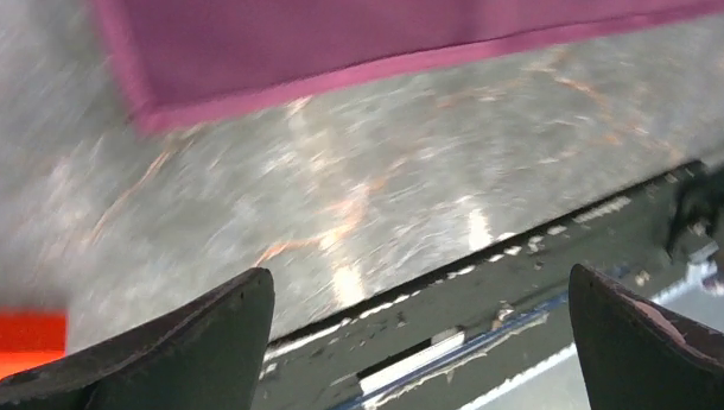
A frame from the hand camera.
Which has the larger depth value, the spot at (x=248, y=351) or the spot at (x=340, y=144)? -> The spot at (x=340, y=144), by depth.
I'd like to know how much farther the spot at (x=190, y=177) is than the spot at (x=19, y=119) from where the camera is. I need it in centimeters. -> It's 2.9 cm deeper.
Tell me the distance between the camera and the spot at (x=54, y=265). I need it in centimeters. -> That's 19.7 cm.
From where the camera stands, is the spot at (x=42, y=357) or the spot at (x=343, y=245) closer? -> The spot at (x=42, y=357).
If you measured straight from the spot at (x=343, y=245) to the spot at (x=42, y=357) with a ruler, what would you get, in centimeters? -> Estimated: 12.0 cm.
